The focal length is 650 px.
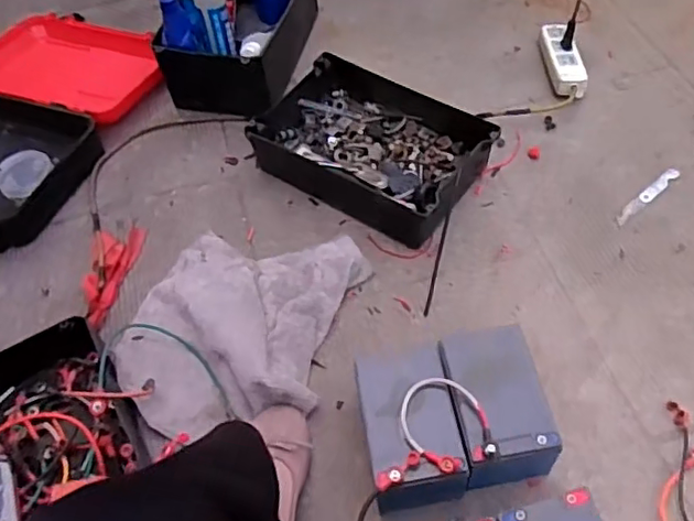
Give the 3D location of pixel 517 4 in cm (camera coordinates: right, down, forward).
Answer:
(34.1, -51.3, 127.6)

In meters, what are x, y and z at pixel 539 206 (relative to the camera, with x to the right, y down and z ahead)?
(0.292, -0.082, 0.969)

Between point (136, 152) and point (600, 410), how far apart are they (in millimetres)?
845

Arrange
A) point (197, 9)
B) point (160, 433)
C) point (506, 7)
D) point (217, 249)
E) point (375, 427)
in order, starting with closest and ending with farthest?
point (375, 427) < point (160, 433) < point (217, 249) < point (197, 9) < point (506, 7)

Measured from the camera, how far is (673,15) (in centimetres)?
121.9

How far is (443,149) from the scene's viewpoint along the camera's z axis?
1021mm

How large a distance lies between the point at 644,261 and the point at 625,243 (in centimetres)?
3.8

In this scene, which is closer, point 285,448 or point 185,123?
point 285,448

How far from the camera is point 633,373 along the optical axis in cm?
79.7

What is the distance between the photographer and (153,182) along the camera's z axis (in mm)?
1073

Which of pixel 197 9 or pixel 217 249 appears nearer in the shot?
pixel 217 249

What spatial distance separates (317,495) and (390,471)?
0.404 ft

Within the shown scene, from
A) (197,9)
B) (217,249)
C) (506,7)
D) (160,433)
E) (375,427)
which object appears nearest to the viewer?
(375,427)

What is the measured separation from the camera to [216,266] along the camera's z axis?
908 millimetres

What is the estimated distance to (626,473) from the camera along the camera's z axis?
2.398 ft

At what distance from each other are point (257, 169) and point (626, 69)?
2.220 ft

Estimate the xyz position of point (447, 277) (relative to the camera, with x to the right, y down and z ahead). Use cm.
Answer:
(14.3, 2.3, 91.2)

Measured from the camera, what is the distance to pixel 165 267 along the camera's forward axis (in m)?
0.969

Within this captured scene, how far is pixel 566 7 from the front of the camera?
4.076 ft

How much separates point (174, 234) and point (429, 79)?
528 millimetres

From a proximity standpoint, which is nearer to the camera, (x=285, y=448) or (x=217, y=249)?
(x=285, y=448)

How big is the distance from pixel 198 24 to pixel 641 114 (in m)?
0.759

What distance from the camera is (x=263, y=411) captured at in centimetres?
78.4
